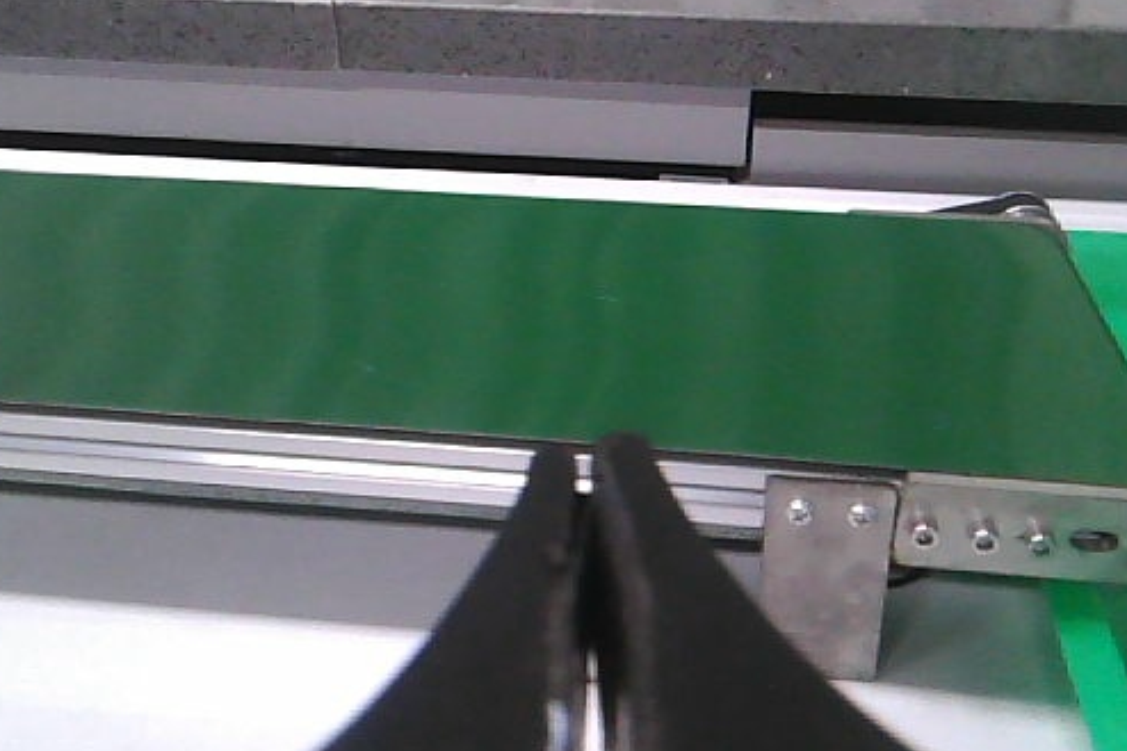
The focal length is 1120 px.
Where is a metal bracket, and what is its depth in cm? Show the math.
Location: (826, 526)
Edges: (762, 574), (885, 581)
Size in the image = sqrt((885 - 762)^2 + (581 - 574)^2) = 123 px
Actual size: about 3.3 cm
Distance = focal length * actual size / size in the image = 1120 * 3.3 / 123 = 30.0 cm
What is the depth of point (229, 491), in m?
0.329
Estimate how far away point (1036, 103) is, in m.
0.589
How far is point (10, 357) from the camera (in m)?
0.342
